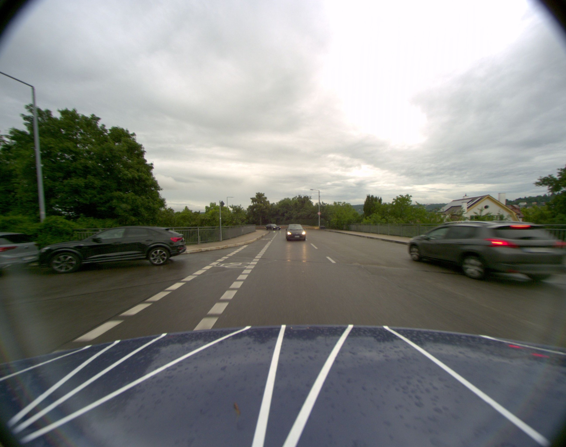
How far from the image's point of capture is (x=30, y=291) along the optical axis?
5.33 meters

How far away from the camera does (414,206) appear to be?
31.0m

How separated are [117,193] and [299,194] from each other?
157ft

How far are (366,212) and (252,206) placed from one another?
107 ft

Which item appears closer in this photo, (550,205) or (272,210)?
(550,205)

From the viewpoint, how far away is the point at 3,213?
1112 cm

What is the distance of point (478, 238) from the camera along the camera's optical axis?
5.19 metres

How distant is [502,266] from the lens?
4.56m

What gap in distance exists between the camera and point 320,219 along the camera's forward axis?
45221 millimetres

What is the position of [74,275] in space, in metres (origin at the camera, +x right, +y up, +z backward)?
(-7.28, -1.71, -6.90)

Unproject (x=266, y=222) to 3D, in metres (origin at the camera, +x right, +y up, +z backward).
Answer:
(-5.75, 0.88, -64.54)

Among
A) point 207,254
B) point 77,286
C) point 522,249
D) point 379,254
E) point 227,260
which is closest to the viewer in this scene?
point 522,249

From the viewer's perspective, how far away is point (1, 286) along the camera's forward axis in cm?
603

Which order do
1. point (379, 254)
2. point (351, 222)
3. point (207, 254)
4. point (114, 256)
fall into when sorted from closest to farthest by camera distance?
1. point (114, 256)
2. point (379, 254)
3. point (207, 254)
4. point (351, 222)

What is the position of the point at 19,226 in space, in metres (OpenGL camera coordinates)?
(-12.65, -0.02, -9.50)

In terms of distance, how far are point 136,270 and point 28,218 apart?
8.81 metres

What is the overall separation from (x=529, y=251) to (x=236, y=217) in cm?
4052

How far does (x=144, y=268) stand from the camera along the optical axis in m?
7.93

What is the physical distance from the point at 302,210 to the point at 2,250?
163ft

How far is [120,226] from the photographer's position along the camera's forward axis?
12611mm

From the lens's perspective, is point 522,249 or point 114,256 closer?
point 522,249

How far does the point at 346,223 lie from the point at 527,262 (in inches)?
1252

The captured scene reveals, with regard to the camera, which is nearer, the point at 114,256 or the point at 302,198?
the point at 114,256
